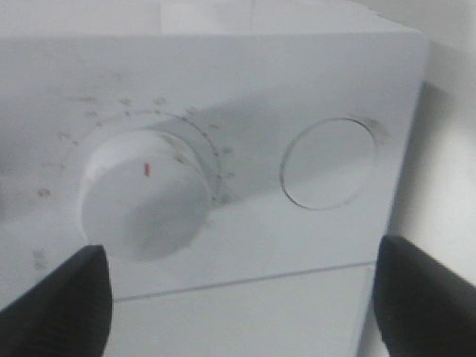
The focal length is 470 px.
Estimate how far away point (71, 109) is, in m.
0.129
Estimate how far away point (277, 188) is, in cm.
15.6
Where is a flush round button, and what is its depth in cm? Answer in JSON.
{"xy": [328, 162], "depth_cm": 15.7}
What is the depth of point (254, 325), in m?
0.185
